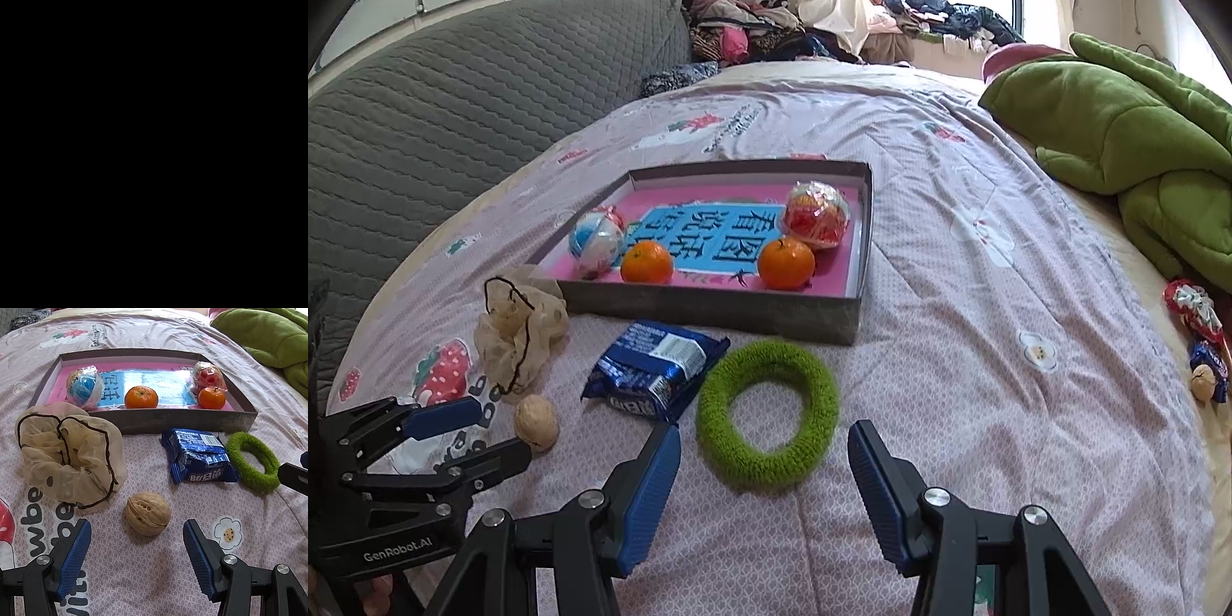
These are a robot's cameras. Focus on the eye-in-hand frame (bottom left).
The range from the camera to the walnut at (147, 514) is 5 inches.
